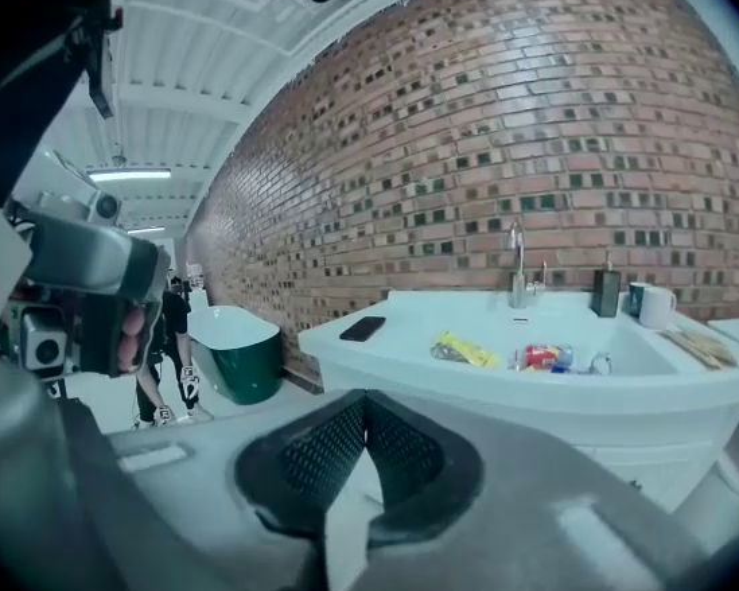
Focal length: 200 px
Prompt: I need the actual distance from pixel (436, 191) to pixel (522, 237), not the on-screen one. (Unit: centimetres) Answer in a sentence.
Response: The real-world distance between pixel (436, 191) and pixel (522, 237) is approximately 31.0 centimeters.

Prompt: depth from camera for the faucet
(Unit: centimetres) Answer in a sentence.
Response: The faucet has a depth from the camera of 52.4 centimeters.

Prompt: Which is closer to the camera if you compare pixel (280, 306) and pixel (535, 290)? Answer in a sentence.
Response: Of pixel (280, 306) and pixel (535, 290), the lower depth value goes to pixel (535, 290).

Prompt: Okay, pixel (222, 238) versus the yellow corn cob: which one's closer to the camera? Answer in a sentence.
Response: I can't find the yellow corn cob in this picture.

